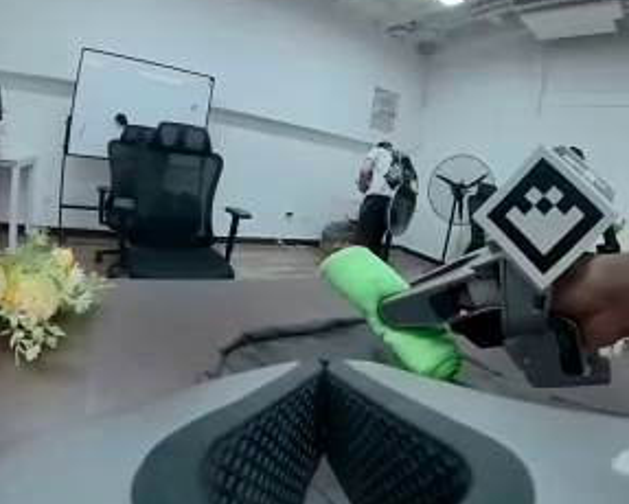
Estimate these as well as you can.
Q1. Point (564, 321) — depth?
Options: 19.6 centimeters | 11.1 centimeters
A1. 19.6 centimeters

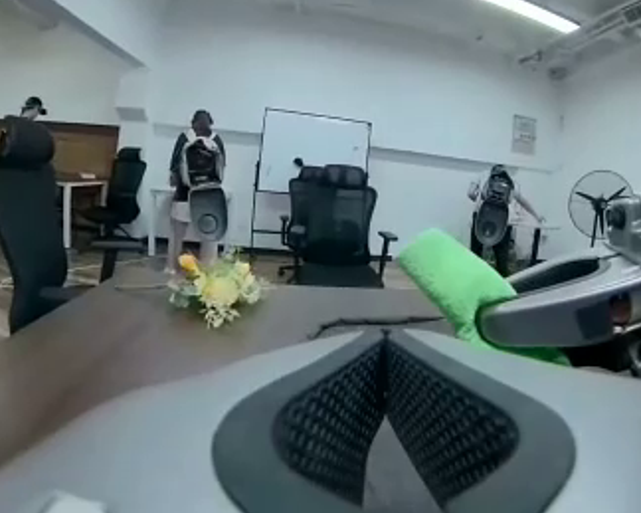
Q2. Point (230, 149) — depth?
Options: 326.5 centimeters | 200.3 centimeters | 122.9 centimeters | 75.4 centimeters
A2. 326.5 centimeters

